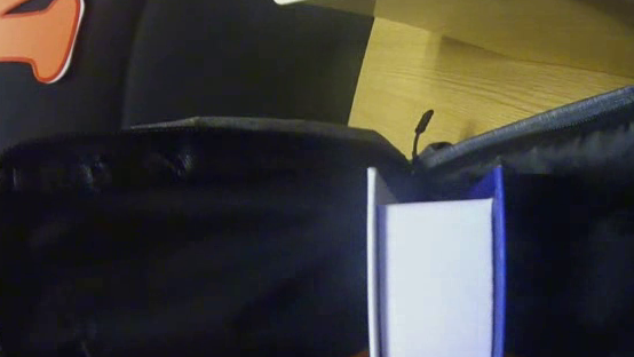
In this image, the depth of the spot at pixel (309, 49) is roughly 46 centimeters.
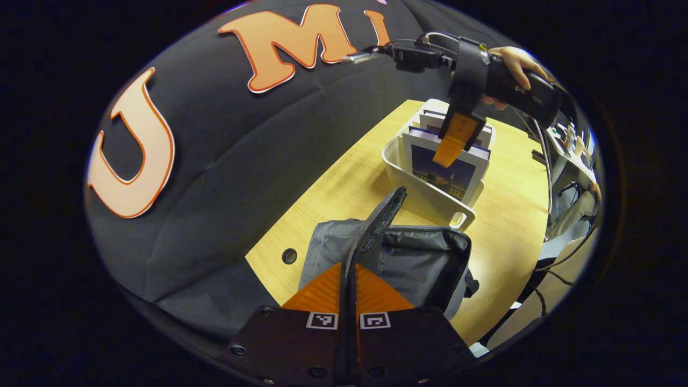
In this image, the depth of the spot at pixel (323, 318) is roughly 6 centimeters.
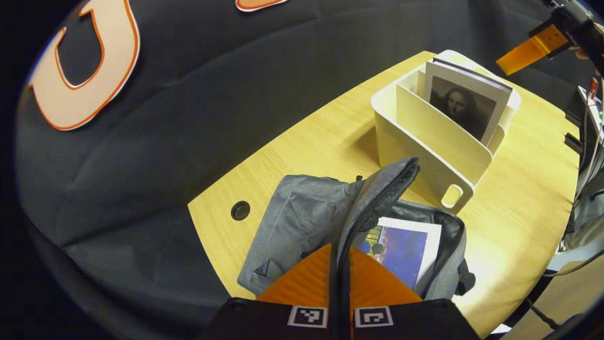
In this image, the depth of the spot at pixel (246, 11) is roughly 27 centimeters.
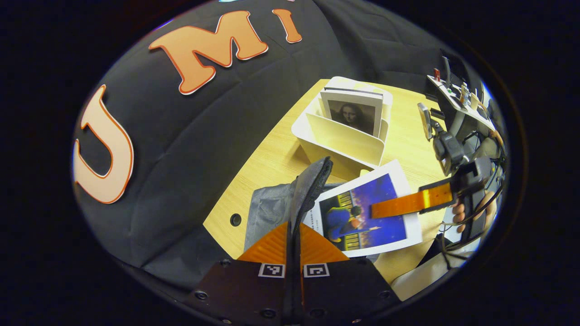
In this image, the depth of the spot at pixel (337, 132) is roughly 39 centimeters.
